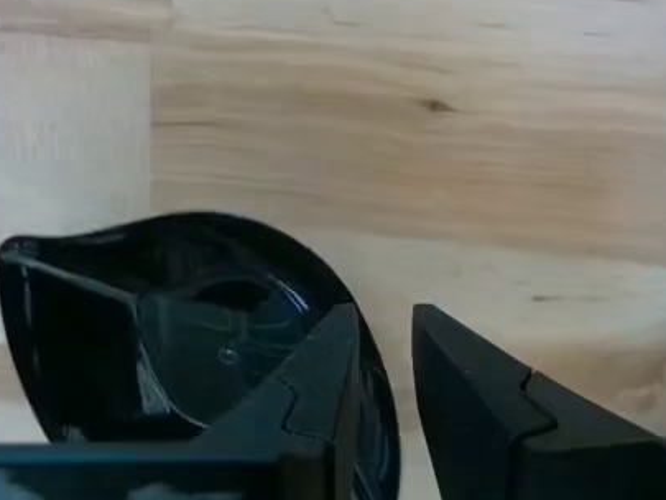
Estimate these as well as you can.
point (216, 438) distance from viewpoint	60 mm
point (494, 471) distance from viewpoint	69 mm
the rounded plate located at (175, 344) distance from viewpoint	128 mm
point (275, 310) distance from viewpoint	126 mm
